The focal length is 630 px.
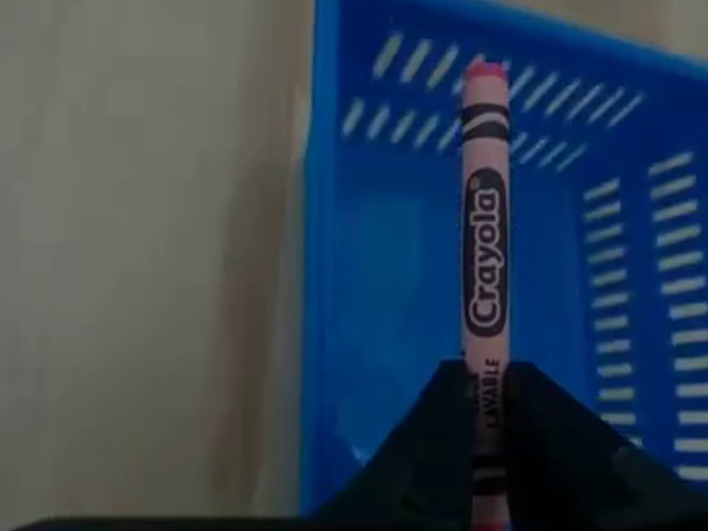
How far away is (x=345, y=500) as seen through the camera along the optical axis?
61 mm

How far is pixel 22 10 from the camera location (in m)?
0.161

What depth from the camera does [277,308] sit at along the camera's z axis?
16.5 centimetres

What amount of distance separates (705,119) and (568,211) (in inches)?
2.02

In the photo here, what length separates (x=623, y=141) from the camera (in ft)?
0.564

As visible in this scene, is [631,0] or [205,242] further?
[631,0]

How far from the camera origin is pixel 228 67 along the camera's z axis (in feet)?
0.573

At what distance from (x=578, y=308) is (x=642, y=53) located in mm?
78

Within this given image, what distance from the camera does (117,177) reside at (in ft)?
0.523

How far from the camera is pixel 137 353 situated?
152mm

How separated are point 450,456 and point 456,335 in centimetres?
10.9

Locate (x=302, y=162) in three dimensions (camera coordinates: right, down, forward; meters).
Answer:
(-0.013, -0.028, 0.176)

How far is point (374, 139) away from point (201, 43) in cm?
5.2

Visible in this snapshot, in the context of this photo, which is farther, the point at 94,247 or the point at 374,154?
the point at 374,154

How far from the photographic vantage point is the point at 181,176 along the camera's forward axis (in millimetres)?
164

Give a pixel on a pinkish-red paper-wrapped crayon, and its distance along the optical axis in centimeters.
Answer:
[481,222], 10.1 centimeters

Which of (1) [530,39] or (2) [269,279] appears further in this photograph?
(2) [269,279]

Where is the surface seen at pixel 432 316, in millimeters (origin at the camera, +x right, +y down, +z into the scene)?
(23, 14, 176)
